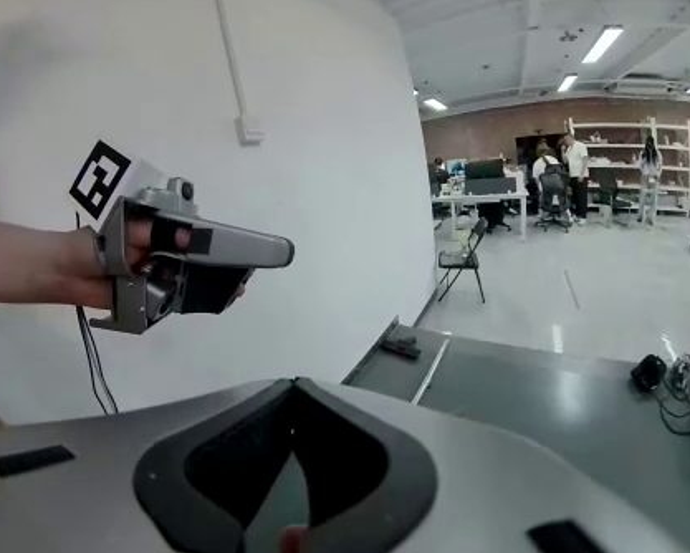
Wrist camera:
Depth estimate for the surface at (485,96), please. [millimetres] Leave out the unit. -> 4364
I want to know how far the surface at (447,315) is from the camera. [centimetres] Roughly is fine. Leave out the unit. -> 239
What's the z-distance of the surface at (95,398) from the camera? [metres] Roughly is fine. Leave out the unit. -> 0.41
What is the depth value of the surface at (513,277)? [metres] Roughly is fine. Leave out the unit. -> 2.81
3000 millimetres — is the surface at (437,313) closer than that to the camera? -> yes
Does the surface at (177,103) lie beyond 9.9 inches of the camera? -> yes
